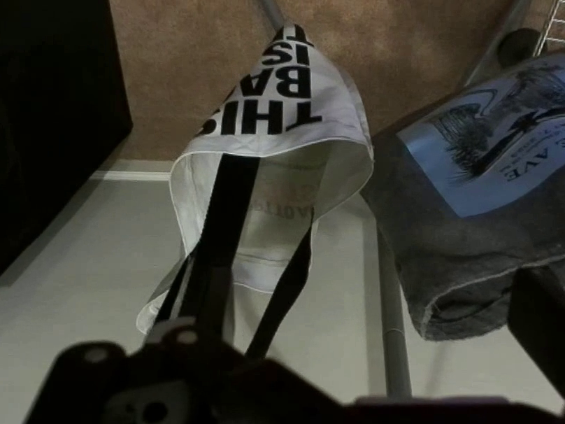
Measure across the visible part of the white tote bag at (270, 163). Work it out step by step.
Physical span ~ 13.2 cm
Edge pixels: (212, 115), (328, 211)
Span in pixels = sqrt((328 - 212)**2 + (211 - 115)**2) = 151 px
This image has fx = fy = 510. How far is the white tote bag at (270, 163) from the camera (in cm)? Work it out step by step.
Distance from the camera = focal length * physical span / span in pixels = 510 * 13.2 / 151 = 44.6 cm
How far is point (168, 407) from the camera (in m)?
0.116
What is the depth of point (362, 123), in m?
0.447
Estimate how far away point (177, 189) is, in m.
0.427
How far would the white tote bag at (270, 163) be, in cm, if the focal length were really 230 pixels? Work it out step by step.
Distance from the camera = focal length * physical span / span in pixels = 230 * 13.2 / 151 = 20.1 cm
